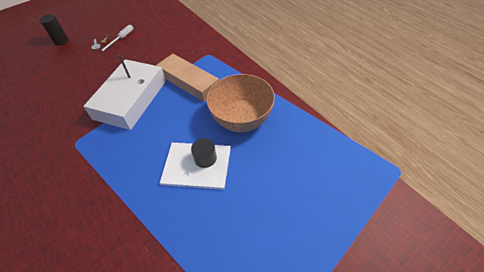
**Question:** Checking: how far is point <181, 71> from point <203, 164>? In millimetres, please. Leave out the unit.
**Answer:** 292

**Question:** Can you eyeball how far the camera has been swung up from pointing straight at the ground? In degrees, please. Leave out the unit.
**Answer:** 37

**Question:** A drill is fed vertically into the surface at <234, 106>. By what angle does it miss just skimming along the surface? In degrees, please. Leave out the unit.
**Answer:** 89

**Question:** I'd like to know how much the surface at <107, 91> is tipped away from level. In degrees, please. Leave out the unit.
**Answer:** 0

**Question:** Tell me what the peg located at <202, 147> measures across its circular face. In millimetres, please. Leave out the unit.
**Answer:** 50

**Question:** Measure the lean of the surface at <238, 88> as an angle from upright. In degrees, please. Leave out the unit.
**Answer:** 24

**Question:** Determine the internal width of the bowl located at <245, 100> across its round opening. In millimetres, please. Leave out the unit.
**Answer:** 149

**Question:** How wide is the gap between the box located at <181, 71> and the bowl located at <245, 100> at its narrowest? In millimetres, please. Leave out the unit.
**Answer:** 40

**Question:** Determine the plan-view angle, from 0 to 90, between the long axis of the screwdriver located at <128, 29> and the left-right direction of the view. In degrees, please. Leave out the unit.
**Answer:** 62

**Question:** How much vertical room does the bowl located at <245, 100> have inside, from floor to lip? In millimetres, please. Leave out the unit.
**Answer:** 64

